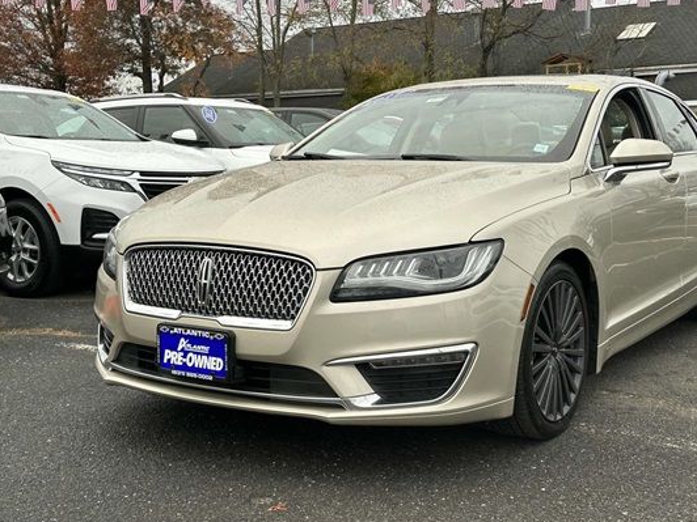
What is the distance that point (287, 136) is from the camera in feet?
31.9

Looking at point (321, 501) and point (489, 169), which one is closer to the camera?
point (321, 501)

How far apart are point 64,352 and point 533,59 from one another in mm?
33834

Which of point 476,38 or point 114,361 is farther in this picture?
point 476,38

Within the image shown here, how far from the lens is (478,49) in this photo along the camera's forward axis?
29283mm

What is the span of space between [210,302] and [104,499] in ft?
2.52

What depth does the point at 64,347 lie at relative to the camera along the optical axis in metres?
5.07

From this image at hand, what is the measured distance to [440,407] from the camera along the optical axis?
3.02 metres

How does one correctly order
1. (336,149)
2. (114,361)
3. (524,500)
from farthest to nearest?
1. (336,149)
2. (114,361)
3. (524,500)

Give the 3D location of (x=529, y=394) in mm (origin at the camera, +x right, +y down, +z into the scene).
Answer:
(687, 506, 3270)

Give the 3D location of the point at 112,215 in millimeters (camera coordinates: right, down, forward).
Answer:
(-1708, -331, 6339)

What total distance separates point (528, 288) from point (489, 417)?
493mm

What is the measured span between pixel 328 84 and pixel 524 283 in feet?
123

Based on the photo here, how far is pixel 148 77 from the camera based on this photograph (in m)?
28.6

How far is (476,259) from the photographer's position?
3045 millimetres

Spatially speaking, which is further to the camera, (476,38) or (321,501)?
(476,38)

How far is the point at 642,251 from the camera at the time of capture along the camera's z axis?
4.16m

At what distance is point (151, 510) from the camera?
9.63 feet

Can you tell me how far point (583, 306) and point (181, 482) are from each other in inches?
70.5

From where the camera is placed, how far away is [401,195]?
337cm

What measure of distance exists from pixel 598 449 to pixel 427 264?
1.12 meters

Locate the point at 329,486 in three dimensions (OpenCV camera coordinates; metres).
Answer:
(-0.07, 0.81, 3.11)

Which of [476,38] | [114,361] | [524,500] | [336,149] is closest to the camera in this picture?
[524,500]
